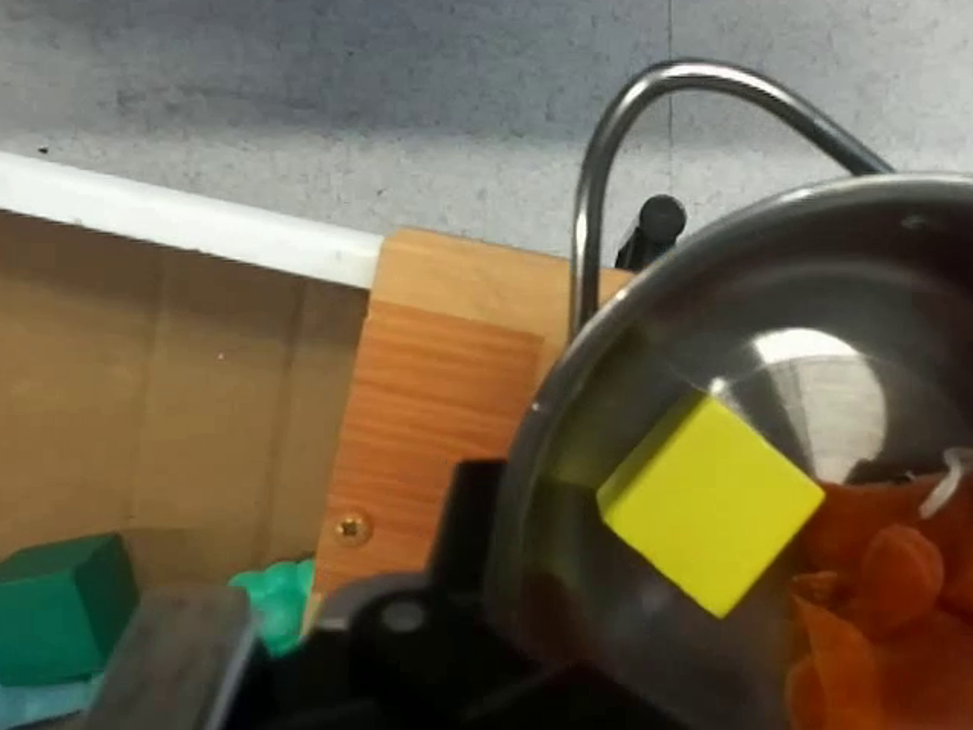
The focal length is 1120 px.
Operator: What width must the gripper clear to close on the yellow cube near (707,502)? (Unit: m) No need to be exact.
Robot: 0.03 m.
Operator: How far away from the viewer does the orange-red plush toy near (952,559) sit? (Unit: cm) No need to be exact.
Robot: 21 cm.
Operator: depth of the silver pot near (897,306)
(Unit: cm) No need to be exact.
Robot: 21 cm.
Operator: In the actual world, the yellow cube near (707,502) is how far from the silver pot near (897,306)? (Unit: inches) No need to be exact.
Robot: 2 in.
